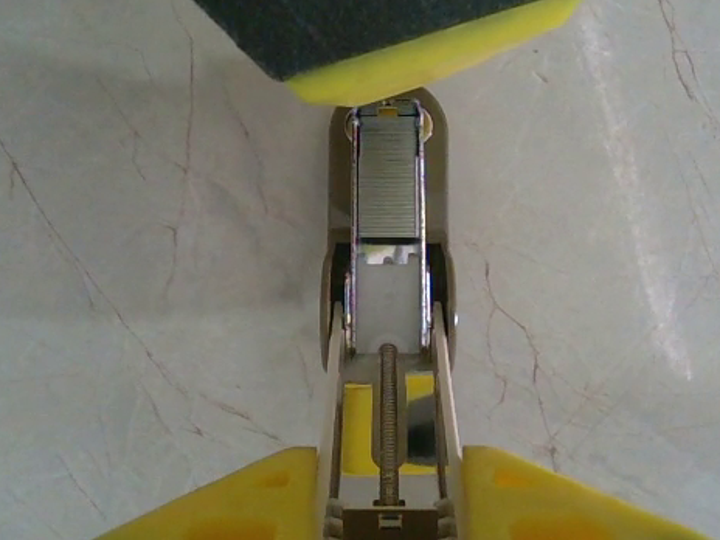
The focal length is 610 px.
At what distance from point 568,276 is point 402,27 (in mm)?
105

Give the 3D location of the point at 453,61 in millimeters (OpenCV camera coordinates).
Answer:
(11, -24, 68)

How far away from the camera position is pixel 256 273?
149mm

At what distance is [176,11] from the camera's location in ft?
0.465

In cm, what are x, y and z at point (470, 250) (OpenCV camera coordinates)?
(2.7, -0.5, 14.9)

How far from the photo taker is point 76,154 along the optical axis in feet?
0.475

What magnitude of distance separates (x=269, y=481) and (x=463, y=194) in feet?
0.294

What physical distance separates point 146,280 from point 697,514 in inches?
6.07

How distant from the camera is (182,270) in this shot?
0.148 m

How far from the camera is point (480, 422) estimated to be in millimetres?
154

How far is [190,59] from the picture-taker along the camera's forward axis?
143mm

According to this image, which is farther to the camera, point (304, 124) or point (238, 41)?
point (304, 124)

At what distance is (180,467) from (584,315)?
0.107m

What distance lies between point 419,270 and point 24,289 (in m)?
0.095

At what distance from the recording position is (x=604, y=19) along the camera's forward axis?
144 millimetres

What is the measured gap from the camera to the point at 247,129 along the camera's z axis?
14.5cm

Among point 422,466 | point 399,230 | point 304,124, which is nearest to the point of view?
point 422,466

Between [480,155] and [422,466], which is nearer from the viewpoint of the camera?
[422,466]

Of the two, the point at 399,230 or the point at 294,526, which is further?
the point at 399,230

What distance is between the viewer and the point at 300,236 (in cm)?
14.8

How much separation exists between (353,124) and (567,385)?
8.5cm

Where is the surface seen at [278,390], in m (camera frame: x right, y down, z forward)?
(-0.020, 0.030, 0.152)

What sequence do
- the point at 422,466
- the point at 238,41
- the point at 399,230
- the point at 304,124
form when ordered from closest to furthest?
the point at 238,41, the point at 422,466, the point at 399,230, the point at 304,124
